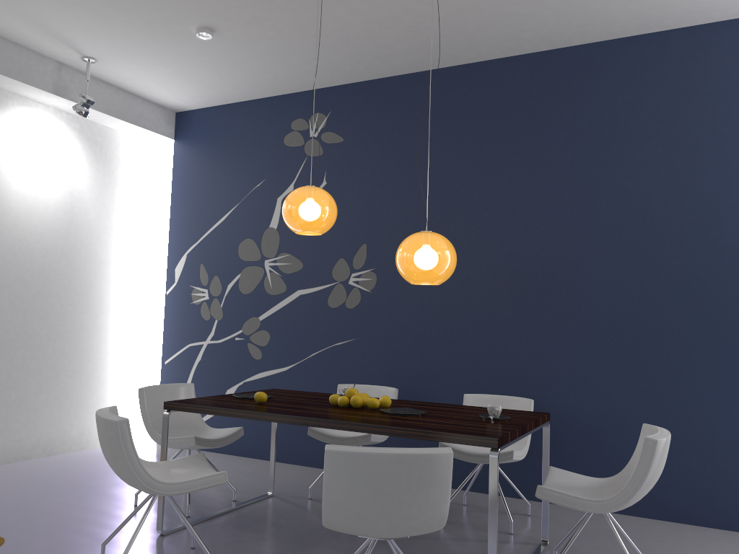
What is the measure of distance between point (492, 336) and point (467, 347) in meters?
0.23

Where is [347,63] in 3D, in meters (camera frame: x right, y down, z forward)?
(-0.19, -1.82, 5.46)

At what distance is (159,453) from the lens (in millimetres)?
6130

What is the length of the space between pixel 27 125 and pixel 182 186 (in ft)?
5.08

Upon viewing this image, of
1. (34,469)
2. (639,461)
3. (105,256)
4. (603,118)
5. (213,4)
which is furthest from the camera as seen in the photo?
(105,256)

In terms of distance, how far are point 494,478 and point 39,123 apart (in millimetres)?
5119

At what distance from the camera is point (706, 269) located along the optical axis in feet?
14.5

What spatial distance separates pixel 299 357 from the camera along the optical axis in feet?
19.3

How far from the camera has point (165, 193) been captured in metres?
7.14

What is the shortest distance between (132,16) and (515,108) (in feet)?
9.88

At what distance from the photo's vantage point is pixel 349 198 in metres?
5.79

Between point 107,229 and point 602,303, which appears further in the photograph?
point 107,229

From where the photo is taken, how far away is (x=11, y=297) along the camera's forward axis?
18.2ft

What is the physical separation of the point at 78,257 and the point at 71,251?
0.09 metres

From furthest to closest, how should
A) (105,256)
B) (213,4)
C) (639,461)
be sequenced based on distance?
(105,256) → (213,4) → (639,461)

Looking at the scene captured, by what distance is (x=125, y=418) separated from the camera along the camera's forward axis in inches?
119

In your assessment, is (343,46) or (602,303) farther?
(343,46)

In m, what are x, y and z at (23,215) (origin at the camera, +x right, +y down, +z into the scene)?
(-3.05, -0.54, 5.64)

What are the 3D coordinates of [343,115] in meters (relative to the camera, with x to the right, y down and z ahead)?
(-0.24, -1.48, 5.89)

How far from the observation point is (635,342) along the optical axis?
181 inches

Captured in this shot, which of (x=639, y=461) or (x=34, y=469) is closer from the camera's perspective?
(x=639, y=461)

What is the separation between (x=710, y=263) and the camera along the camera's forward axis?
4.42 m

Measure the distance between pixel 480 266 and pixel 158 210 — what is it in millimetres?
3777
